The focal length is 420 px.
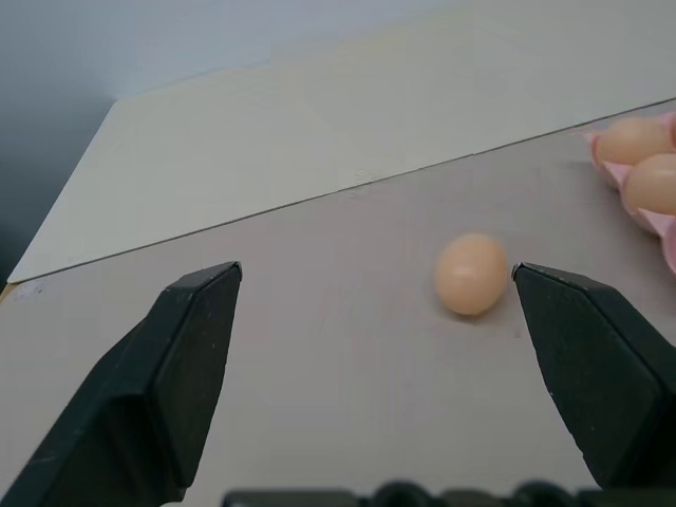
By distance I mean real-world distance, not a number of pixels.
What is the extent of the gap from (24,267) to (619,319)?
0.458 m

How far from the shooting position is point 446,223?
0.289 m

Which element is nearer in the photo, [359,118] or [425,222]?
[425,222]

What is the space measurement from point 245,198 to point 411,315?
7.94 inches

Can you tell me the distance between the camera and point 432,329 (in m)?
0.227

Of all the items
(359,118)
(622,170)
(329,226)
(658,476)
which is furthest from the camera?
(359,118)

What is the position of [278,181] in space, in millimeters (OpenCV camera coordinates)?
(-53, -67, 378)

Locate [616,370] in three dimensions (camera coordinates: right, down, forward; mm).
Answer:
(46, 19, 67)

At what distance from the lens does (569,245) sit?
25.0 centimetres

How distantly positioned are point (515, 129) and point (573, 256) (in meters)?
0.158

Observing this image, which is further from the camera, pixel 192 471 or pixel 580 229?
pixel 580 229

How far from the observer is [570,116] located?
1.156 ft

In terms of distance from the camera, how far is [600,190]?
0.279 metres

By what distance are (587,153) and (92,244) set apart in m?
0.426

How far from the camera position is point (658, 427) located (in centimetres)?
6.0

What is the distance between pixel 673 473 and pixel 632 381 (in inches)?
0.58

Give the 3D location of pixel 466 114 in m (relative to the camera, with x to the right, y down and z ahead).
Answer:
(0.122, -0.133, 0.391)

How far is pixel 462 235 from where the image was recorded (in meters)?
0.277

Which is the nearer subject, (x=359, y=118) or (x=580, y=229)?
(x=580, y=229)

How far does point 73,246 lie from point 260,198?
185mm

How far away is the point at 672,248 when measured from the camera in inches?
8.26

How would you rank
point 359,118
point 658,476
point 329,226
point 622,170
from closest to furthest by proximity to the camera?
point 658,476 < point 622,170 < point 329,226 < point 359,118

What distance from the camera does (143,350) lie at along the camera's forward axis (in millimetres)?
64
